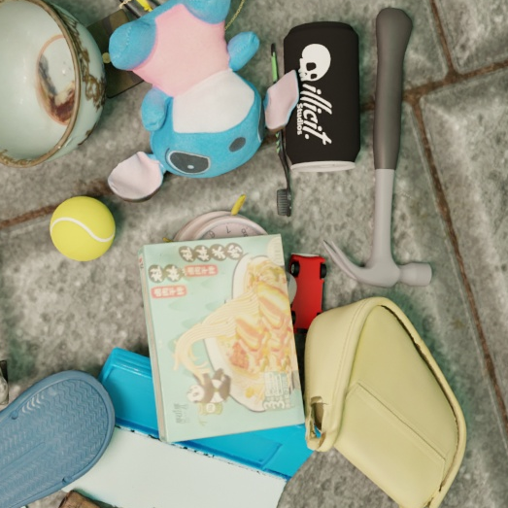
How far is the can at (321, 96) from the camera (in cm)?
95.2
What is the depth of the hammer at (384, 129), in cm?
100.2
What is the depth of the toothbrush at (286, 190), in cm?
97.6
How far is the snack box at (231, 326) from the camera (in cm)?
88.7
